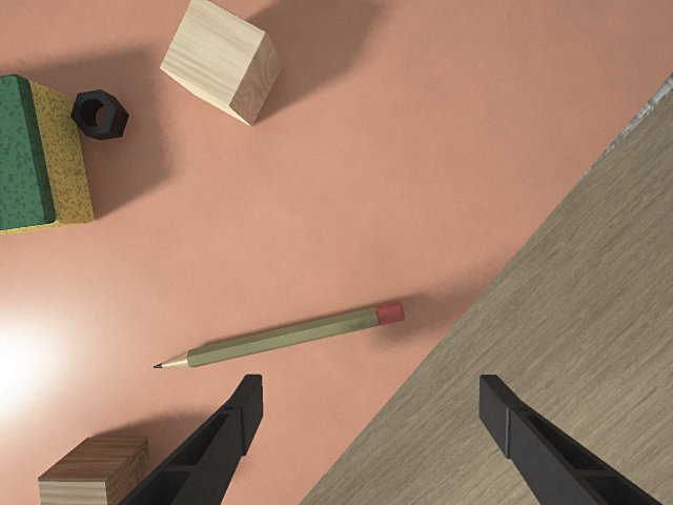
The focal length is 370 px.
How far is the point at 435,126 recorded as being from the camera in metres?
0.170

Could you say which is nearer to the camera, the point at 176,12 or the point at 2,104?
the point at 2,104

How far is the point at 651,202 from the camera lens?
874mm

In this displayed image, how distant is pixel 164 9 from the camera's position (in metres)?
0.172

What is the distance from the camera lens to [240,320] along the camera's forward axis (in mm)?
184

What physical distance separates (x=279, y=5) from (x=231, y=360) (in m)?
0.171

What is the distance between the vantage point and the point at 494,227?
6.81 inches

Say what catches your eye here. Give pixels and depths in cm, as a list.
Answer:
- cube (97,471): 16.5 cm
- pencil (288,336): 17.4 cm
- nut (89,110): 17.3 cm

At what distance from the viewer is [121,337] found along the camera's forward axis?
0.188 metres

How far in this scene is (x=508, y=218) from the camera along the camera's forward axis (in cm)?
17.2

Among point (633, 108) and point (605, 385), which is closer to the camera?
point (633, 108)

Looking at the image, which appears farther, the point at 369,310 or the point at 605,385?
the point at 605,385

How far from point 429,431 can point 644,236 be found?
0.715 metres

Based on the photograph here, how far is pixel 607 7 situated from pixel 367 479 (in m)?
1.083

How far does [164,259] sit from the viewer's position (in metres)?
0.183

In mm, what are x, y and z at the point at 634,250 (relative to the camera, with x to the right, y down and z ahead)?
(722, -4, 886)

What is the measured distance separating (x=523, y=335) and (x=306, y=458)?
0.883 meters

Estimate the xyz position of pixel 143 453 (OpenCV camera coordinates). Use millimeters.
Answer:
(-99, 103, 187)
